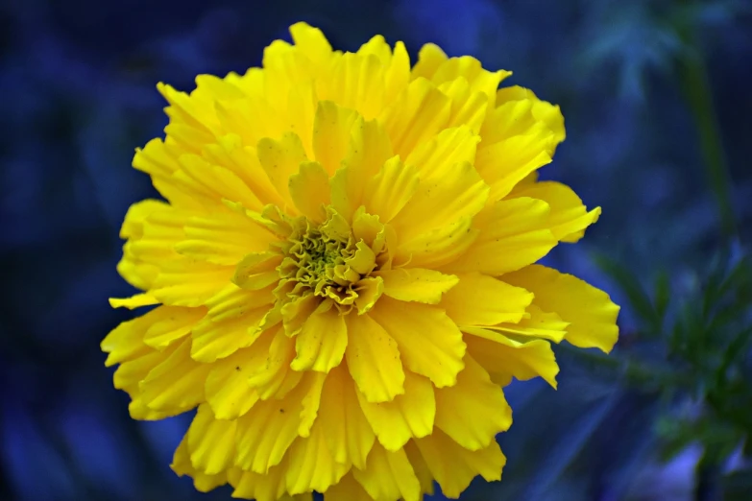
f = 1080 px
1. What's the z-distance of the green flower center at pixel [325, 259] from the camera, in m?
0.158 meters
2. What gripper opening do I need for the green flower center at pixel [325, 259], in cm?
1.3 centimeters
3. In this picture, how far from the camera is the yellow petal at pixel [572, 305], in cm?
15.1 centimeters
